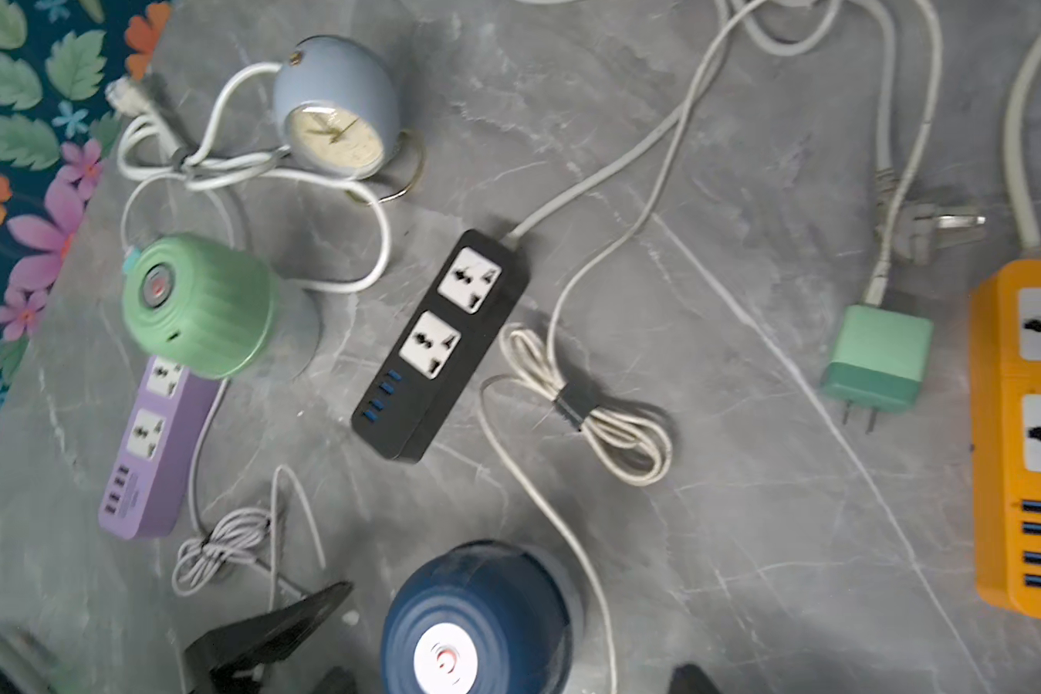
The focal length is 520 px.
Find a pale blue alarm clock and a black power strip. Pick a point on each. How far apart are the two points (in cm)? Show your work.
Pale blue alarm clock: pixel (337, 114), depth ≈ 35.6 cm
Black power strip: pixel (461, 313), depth ≈ 35.5 cm
Difference in the image plane ≈ 15.4 cm
Depth difference = 35.6 - 35.5 = 0.1 cm
Distance = √(difference in the image plane² + depth difference²) = √(15.4² + 0.1²) = 15.4 cm
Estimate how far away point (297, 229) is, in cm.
45.8
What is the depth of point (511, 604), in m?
0.234
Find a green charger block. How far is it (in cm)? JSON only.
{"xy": [877, 365], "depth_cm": 27.1}
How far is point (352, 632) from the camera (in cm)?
37.3
